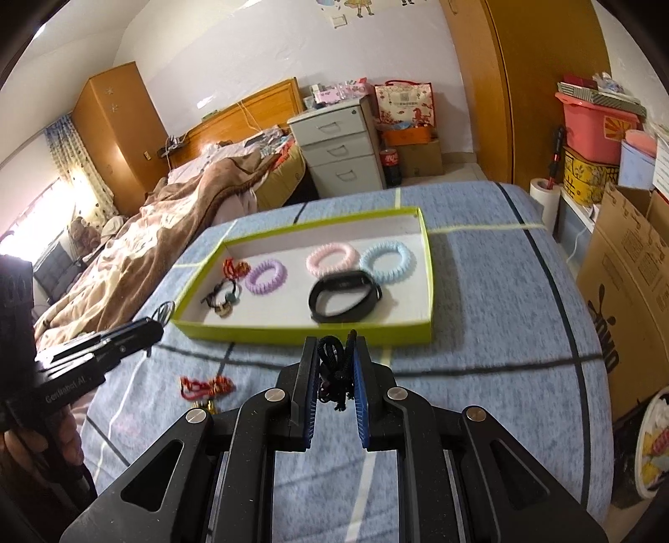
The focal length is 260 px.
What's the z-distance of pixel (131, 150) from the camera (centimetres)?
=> about 150.1 cm
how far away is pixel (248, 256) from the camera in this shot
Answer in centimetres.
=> about 35.8 cm
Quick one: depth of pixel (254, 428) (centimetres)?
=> about 6.0 cm
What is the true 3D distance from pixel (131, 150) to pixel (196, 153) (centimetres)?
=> about 64.5 cm
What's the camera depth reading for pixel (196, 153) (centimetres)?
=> about 182.1 cm
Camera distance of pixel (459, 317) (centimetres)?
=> about 18.9 cm
